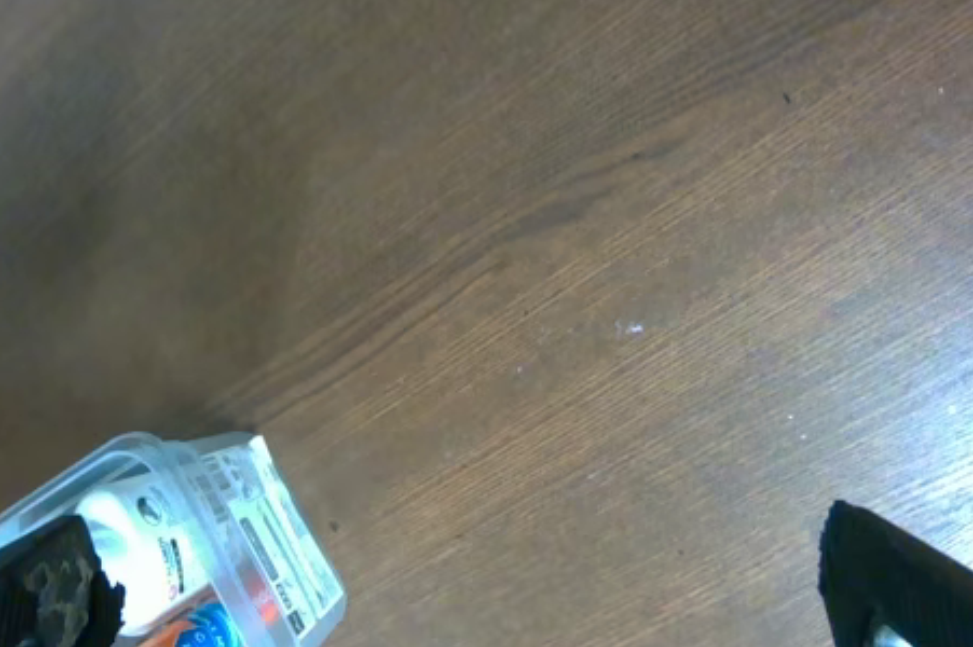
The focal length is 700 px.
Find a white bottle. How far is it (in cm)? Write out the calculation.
Location: (152, 559)
Opposite edges: (120, 482), (169, 613)
Span in the image = sqrt((169 - 120)^2 + (613 - 482)^2) = 140 px
True span ≈ 5.8 cm
Depth = focal length * true span / span in the image = 700 * 5.8 / 140 = 29.0 cm
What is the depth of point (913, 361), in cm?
30.0
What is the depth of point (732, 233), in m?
0.32
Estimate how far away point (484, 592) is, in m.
0.34
